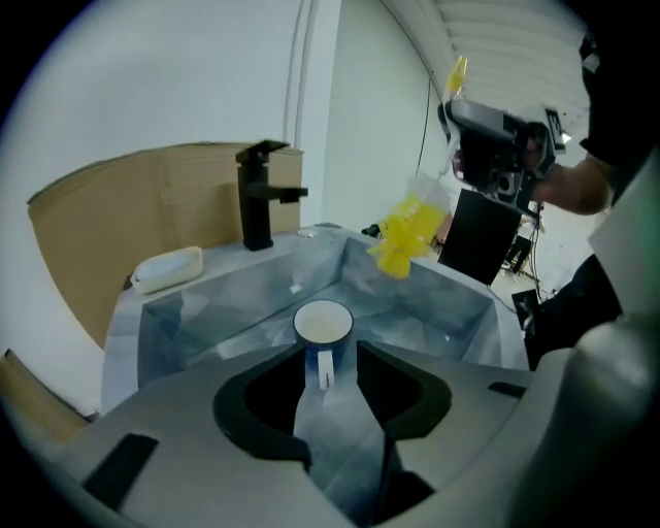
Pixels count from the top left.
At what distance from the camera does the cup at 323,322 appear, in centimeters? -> It's roughly 19.0 centimeters from the lens.
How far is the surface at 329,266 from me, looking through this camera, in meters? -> Approximately 0.367 meters.
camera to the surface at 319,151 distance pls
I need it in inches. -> The camera is 15.2 inches from the surface at 319,151.
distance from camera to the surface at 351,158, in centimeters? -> Depth: 76.4 centimeters.
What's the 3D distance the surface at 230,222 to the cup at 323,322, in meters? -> Around 0.279 meters, point to point.
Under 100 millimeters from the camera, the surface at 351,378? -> No.
